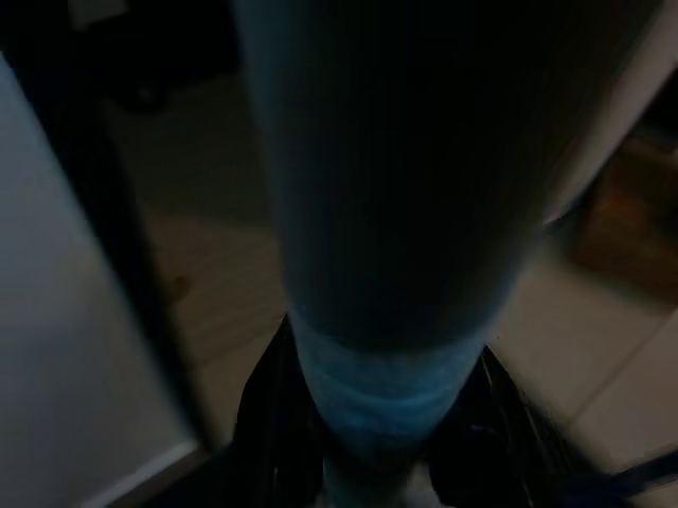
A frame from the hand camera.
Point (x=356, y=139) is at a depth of 4.3 centimetres.
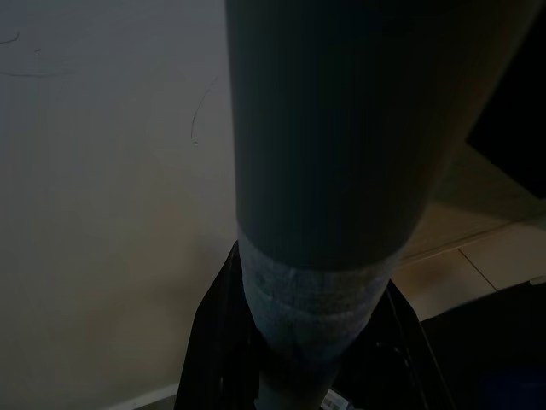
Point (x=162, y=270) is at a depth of 40.7 centimetres.
